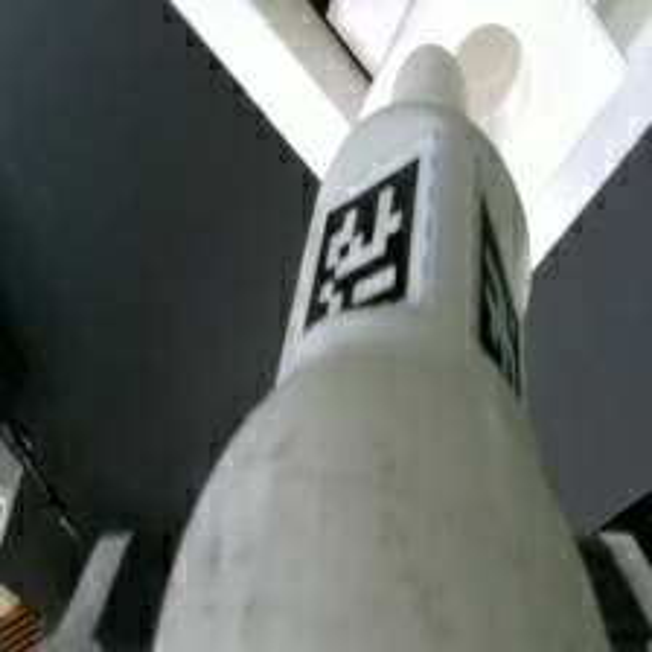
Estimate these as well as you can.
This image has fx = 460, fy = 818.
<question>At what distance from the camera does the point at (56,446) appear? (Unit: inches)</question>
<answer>14 in</answer>
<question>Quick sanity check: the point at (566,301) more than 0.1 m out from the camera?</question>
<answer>Yes</answer>
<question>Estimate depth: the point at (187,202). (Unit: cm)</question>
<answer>25 cm</answer>
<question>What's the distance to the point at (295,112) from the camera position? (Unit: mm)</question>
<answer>180 mm</answer>
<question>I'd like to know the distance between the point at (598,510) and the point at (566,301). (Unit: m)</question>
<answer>0.11 m</answer>
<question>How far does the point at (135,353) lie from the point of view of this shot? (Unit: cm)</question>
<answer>30 cm</answer>
